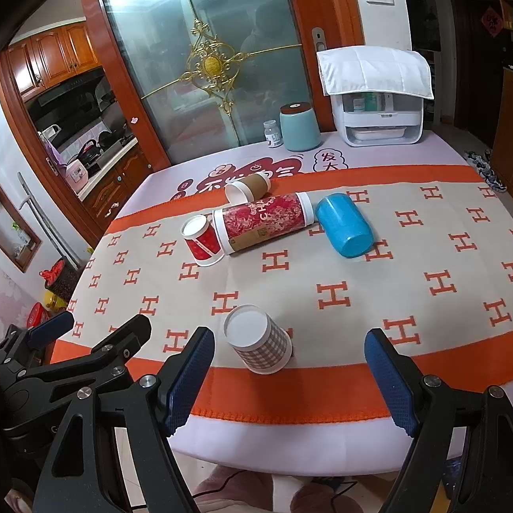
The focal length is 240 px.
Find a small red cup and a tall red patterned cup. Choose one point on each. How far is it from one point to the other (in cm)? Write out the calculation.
Small red cup: pixel (198, 232), depth: about 38.8 cm
Tall red patterned cup: pixel (246, 225), depth: about 38.9 cm
Offset across the image: about 8.5 cm
Depth offset = 38.9 - 38.8 = 0.1 cm
Straight-line distance = sqrt(offset across the image^2 + depth offset^2) = sqrt(8.5^2 + 0.1^2) = 8.5 cm
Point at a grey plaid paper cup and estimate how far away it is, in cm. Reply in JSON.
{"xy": [255, 337], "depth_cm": 24.6}
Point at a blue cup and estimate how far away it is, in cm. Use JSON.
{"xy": [349, 234], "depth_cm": 35.0}
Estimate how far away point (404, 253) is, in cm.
36.8
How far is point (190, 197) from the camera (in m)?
0.612
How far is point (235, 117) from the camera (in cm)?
72.6
